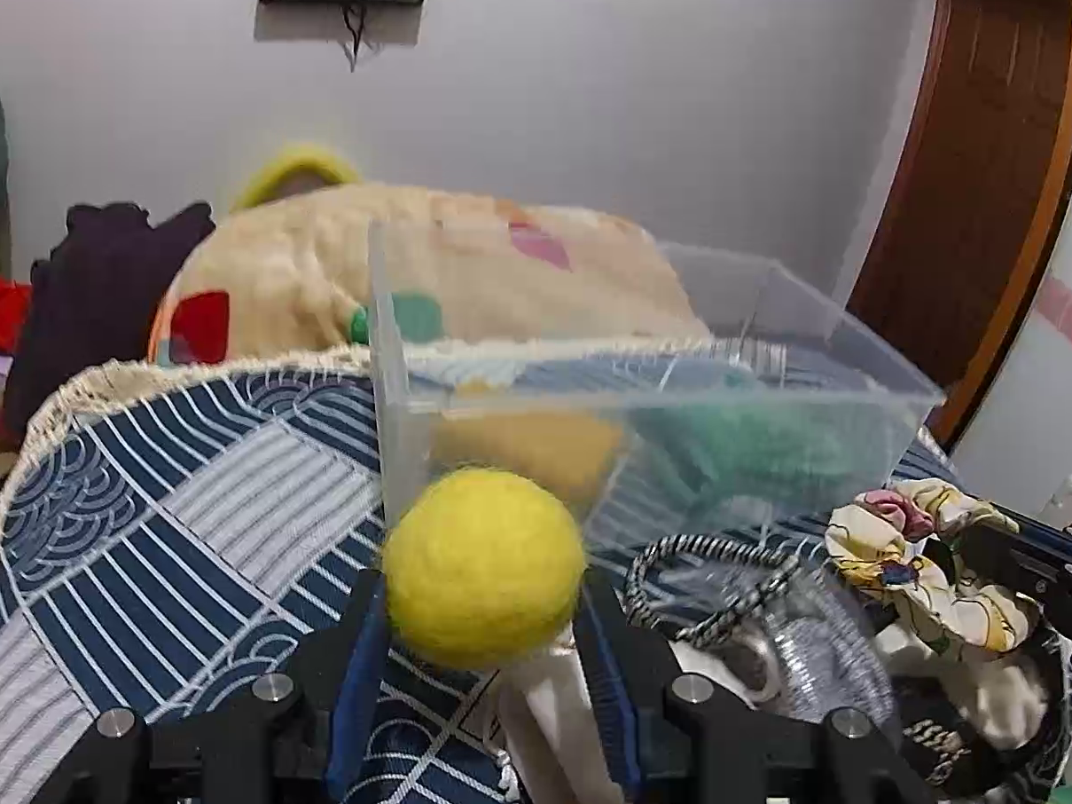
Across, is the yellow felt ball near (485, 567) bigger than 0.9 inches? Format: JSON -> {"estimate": true}
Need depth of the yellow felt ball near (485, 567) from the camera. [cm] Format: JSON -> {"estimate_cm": 10.6}
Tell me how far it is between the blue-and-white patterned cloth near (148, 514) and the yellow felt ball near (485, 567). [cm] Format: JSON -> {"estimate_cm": 16.3}
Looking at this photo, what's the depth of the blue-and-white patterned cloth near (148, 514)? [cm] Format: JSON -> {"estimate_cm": 19.2}
